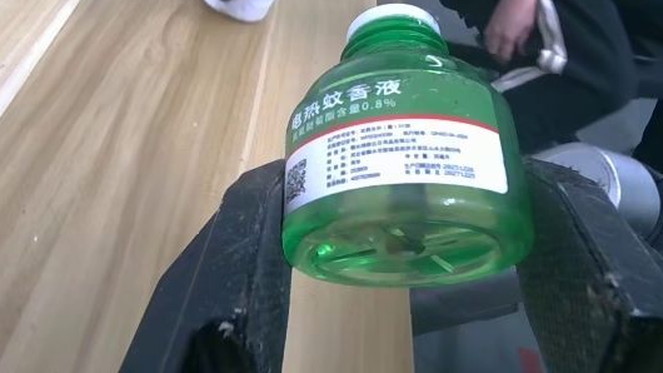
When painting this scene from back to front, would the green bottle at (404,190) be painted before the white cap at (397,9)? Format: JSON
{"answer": "no"}
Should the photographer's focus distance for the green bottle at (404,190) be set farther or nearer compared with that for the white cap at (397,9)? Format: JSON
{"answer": "nearer"}
